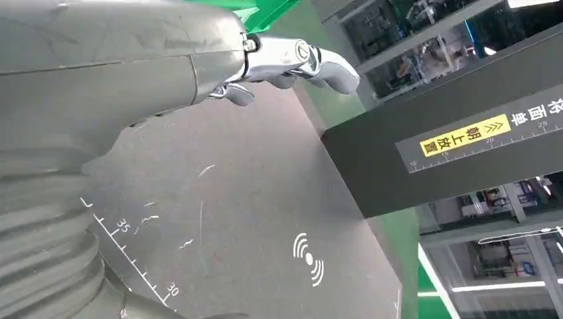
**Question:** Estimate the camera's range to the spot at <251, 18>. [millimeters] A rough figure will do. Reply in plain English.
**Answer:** In camera coordinates, the spot at <251, 18> has a depth of 355 mm.

